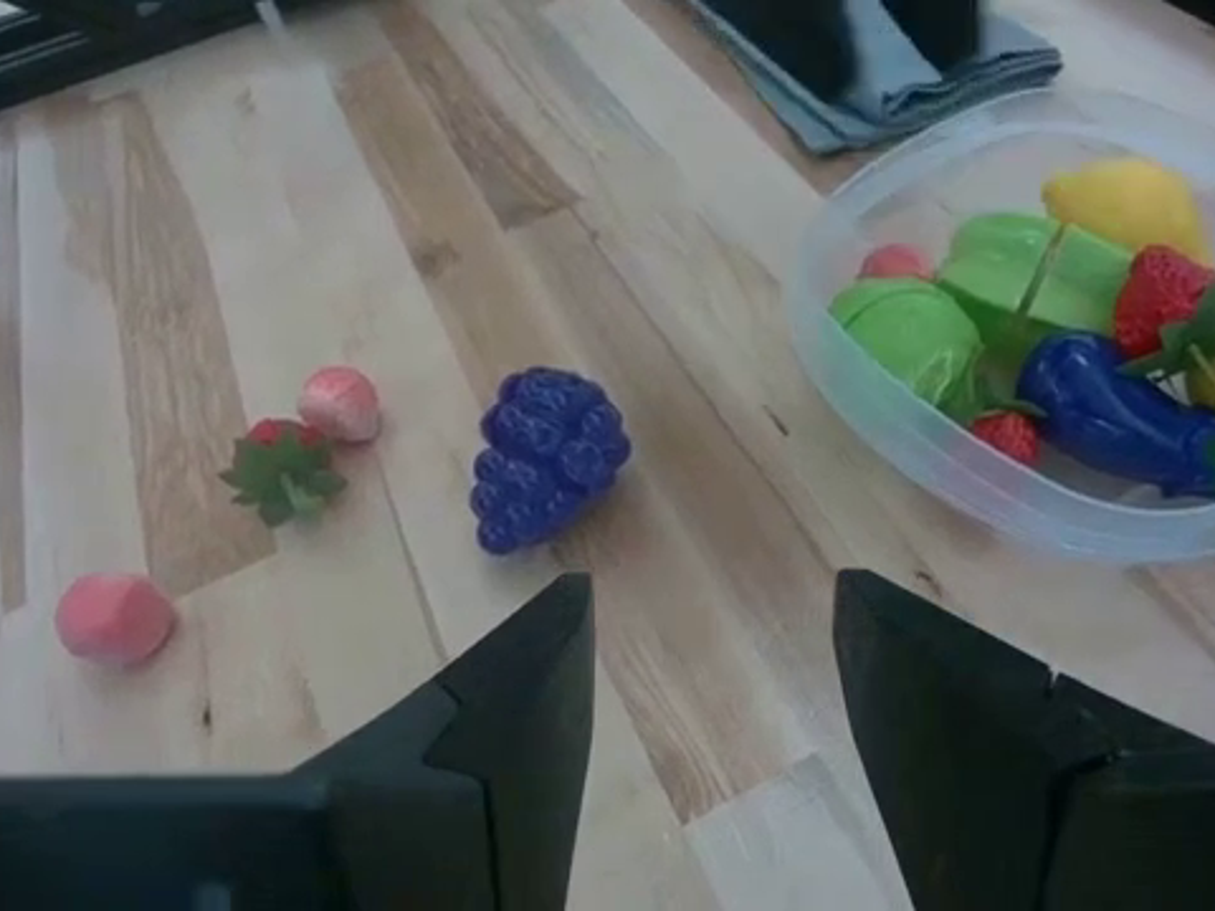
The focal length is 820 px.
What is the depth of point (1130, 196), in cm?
28.4
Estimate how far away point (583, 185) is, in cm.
39.2
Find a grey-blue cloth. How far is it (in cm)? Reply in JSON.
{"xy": [902, 97], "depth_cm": 37.1}
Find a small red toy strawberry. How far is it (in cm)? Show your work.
Pixel: (284, 479)
Opposite edges: (246, 435), (320, 508)
Size in the image = √((320 - 246)² + (508 - 435)²) = 104 px
Real size ≈ 3.5 cm
Depth = focal length × real size / size in the image = 820 × 3.5 / 104 = 27.6 cm
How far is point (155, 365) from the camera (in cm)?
35.7
